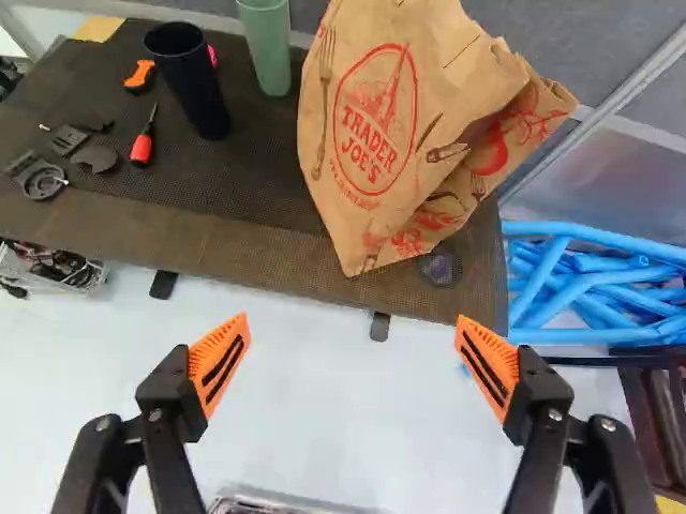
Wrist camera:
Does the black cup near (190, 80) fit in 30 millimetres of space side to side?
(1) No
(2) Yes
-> 1
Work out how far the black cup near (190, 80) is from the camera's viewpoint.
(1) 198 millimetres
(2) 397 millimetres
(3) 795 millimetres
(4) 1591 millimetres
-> 2
